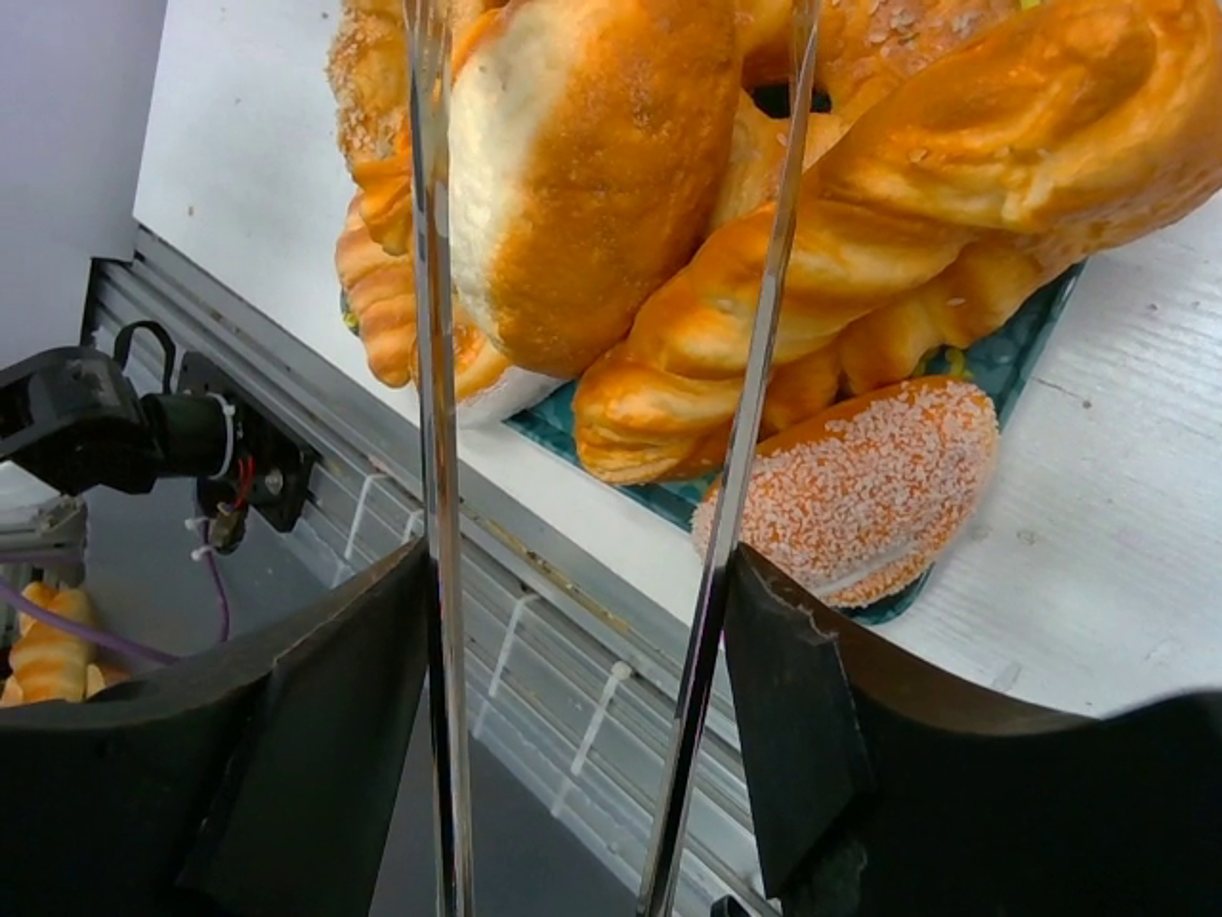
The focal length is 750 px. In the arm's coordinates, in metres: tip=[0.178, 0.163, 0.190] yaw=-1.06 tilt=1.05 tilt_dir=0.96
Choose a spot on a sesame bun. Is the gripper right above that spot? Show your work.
Sesame bun: pixel (863, 488)
Going straight down, the gripper lands at: (804, 525)
Error right in the picture ≈ 0.018 m
Error up in the picture ≈ 0.013 m
Picture right, in the arm's axes = (cos(yaw), sin(yaw)) = (cos(-1.06), sin(-1.06)) = (0.489, -0.872)
Picture up, in the arm's axes = (-sin(yaw), cos(yaw)) = (0.872, 0.489)
Move = error right * picture right + error up * picture up = 0.018 * (0.489, -0.872) + 0.013 * (0.872, 0.489) = (0.020, -0.009) m
New position = tip + move = (0.178, 0.163) + (0.020, -0.009) = (0.198, 0.154) m
Length of the move = sqrt(0.020^2 + (-0.009)^2) = 0.022 m
Lined up (within 0.02 m)? 0.022 >= 0.02, so no
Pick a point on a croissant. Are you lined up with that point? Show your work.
Croissant: pixel (1058, 138)
Going straight down, the gripper lands at: (804, 525)
Error right in the picture ≈ 0.076 m
Error up in the picture ≈ 0.087 m
Picture right, in the arm's axes = (cos(yaw), sin(yaw)) = (cos(-1.06), sin(-1.06)) = (0.489, -0.872)
Picture up, in the arm's axes = (-sin(yaw), cos(yaw)) = (0.872, 0.489)
Move = error right * picture right + error up * picture up = 0.076 * (0.489, -0.872) + 0.087 * (0.872, 0.489) = (0.113, -0.024) m
New position = tip + move = (0.178, 0.163) + (0.113, -0.024) = (0.291, 0.139) m
Length of the move = sqrt(0.113^2 + (-0.024)^2) = 0.116 m
Lined up (within 0.02 m)? 0.116 >= 0.02, so no
